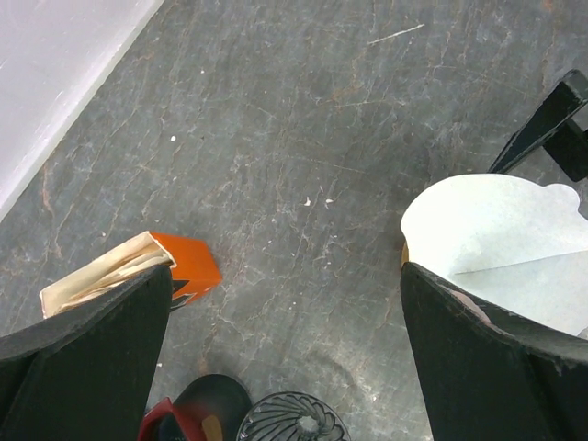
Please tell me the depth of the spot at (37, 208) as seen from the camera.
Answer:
55.5 cm
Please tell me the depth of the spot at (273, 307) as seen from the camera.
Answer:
46.3 cm
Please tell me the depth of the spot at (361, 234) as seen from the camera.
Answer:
45.4 cm
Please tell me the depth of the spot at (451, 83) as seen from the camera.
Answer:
45.9 cm
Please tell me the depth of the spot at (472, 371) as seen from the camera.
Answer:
9.1 cm
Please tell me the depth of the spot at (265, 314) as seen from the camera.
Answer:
46.3 cm
